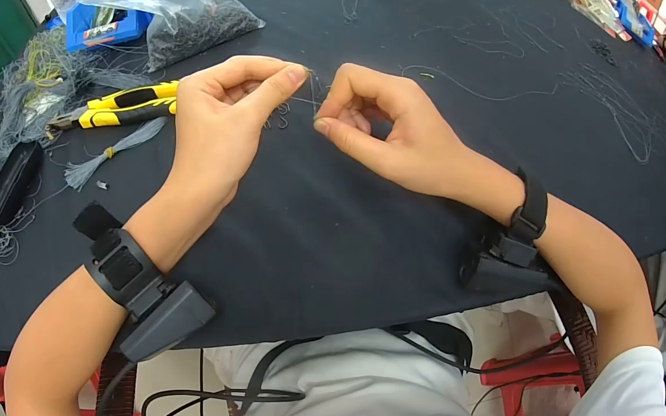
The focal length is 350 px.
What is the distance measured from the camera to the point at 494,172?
0.225 meters

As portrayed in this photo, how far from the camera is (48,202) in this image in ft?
0.881

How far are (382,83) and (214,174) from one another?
114mm

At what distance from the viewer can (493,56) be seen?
42.2 centimetres

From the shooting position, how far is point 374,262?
0.259 metres

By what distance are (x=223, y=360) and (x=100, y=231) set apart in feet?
1.170

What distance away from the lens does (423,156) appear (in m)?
0.212

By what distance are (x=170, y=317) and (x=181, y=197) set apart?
0.076 metres

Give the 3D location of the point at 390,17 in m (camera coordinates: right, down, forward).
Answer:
(0.096, -0.276, 0.449)

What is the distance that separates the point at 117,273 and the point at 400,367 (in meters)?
0.293

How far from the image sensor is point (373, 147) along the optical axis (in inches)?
8.49

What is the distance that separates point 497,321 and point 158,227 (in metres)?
1.097

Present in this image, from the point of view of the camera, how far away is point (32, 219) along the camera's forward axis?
25.7cm

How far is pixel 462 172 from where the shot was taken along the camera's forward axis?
220mm

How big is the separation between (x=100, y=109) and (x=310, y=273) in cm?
29.6

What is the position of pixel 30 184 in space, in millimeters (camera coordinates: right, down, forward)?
(-329, -39, 278)

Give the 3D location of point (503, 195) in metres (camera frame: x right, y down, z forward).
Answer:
(0.121, -0.012, 0.226)

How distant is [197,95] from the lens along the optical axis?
0.647ft
